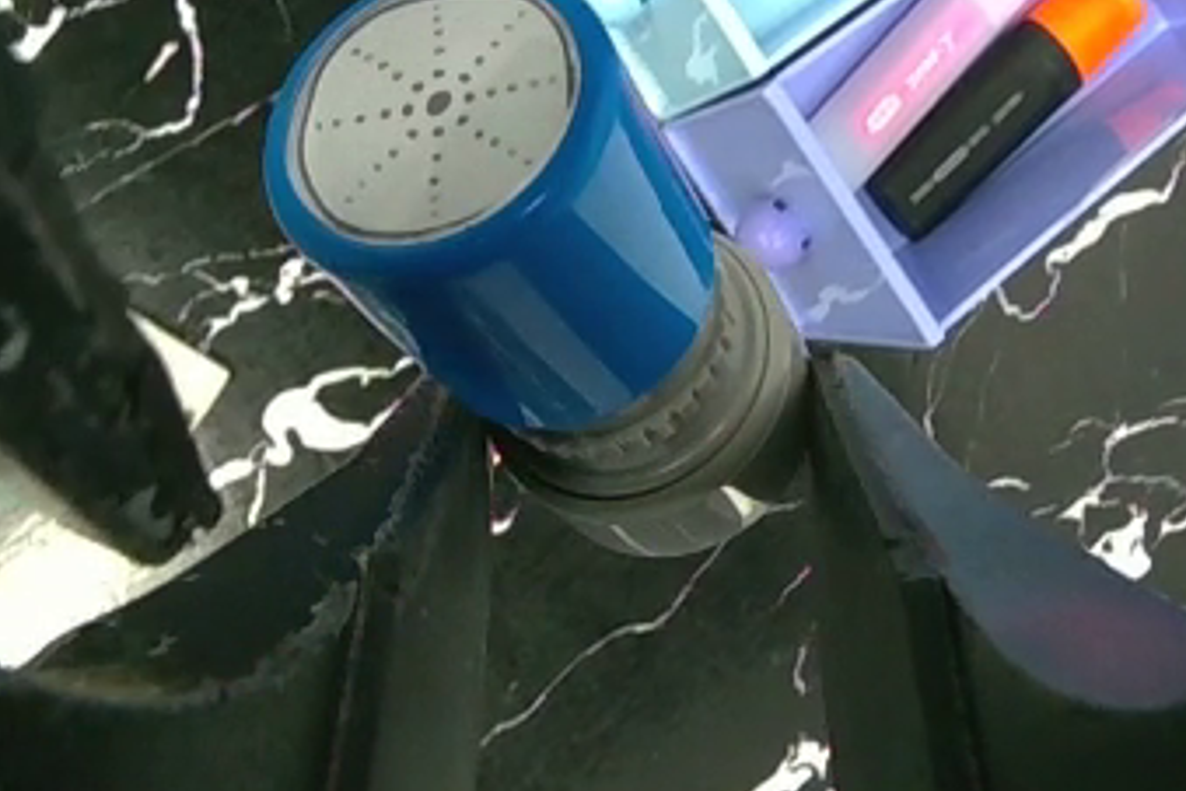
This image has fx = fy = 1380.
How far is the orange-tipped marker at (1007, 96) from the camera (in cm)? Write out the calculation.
True span ~ 2.6 cm
Edge pixels: (977, 65), (1038, 128)
Span in pixels = sqrt((1038 - 977)**2 + (128 - 65)**2) = 88 px
Depth = focal length * true span / span in pixels = 1380 * 2.6 / 88 = 40.8 cm
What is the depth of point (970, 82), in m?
0.403
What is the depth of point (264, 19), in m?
0.360
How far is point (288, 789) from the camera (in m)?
0.062
